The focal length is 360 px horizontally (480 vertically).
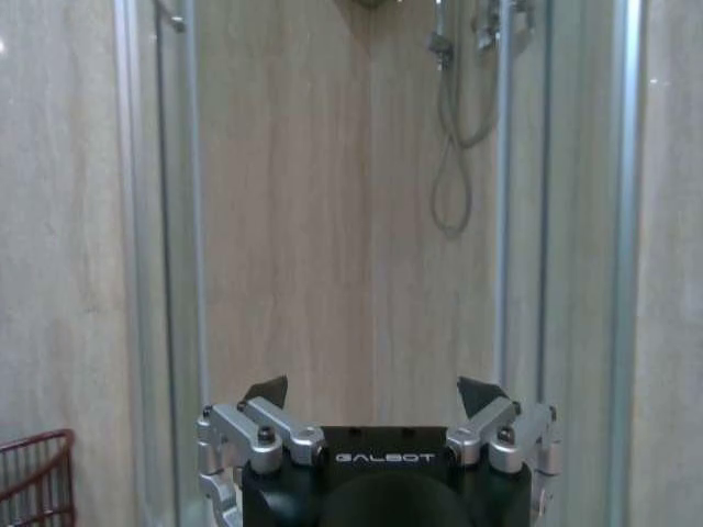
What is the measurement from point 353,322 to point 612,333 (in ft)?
2.675

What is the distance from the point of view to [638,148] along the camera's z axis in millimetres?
764

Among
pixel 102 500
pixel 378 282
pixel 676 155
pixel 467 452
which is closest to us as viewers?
pixel 467 452

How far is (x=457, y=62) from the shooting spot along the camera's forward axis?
3.660ft

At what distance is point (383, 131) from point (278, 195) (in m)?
0.454

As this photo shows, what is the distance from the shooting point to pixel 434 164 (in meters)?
1.186

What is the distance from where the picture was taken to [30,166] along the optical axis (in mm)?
818

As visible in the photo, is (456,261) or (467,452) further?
(456,261)

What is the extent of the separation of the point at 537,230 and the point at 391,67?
2.313ft

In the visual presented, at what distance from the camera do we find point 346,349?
54.30 inches

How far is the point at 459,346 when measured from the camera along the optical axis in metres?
1.115

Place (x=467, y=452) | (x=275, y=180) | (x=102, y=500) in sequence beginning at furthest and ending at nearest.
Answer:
(x=275, y=180)
(x=102, y=500)
(x=467, y=452)

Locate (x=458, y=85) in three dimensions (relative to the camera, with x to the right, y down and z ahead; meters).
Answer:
(0.329, -0.428, 1.118)

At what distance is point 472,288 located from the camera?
1.083 m

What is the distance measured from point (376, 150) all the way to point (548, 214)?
0.674 metres

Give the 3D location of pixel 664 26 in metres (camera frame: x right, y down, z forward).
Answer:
(0.639, -0.371, 0.737)

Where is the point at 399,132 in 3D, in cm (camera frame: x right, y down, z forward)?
(16.7, -37.0, 130.6)

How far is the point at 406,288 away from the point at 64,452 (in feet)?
3.255

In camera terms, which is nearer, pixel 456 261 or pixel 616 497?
pixel 616 497

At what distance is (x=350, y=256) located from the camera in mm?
1383

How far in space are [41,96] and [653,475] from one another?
4.924 ft

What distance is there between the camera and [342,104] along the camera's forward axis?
1.339 meters

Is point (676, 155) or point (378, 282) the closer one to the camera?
point (676, 155)
